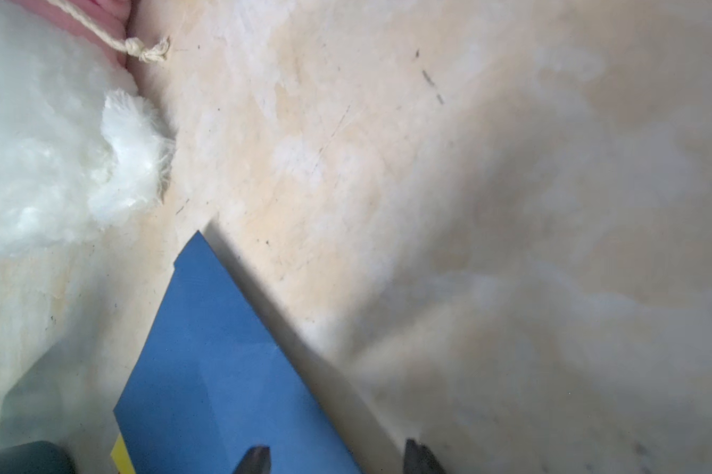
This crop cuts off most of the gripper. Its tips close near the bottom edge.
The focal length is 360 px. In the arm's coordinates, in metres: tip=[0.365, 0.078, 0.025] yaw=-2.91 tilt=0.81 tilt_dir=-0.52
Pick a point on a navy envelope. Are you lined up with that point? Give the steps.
Navy envelope: at (220, 372)
Spot straight below the gripper: (356, 447)
Gap right in the image ≈ -0.060 m
Gap up in the image ≈ 0.013 m
Image right, in the arm's axes = (cos(yaw), sin(yaw)) = (cos(-2.91), sin(-2.91)) = (-0.973, -0.230)
Image up, in the arm's axes = (-sin(yaw), cos(yaw)) = (0.230, -0.973)
Move = gap right × image right + gap up × image up = -0.060 × (-0.973, -0.230) + 0.013 × (0.230, -0.973) = (0.061, 0.001) m
Target = tip + move = (0.365, 0.078) + (0.061, 0.001) = (0.426, 0.079) m
Distance to move = √(0.061² + 0.001²) = 0.061 m
Lined up (within 0.02 m)? 0.061 ≥ 0.02, so no
